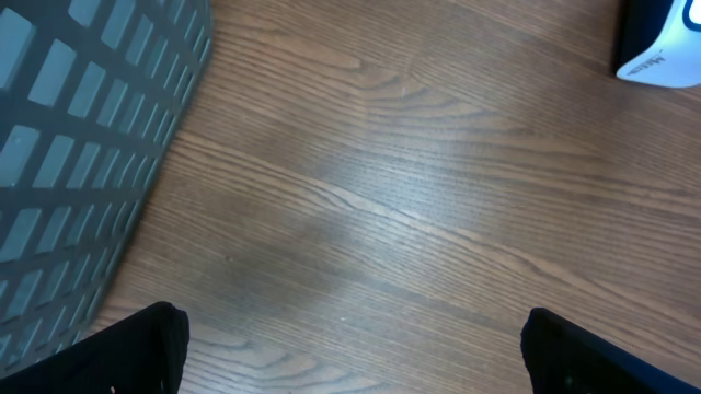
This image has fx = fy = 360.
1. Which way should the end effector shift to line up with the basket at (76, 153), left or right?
left
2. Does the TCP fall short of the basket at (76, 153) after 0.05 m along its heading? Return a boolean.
true
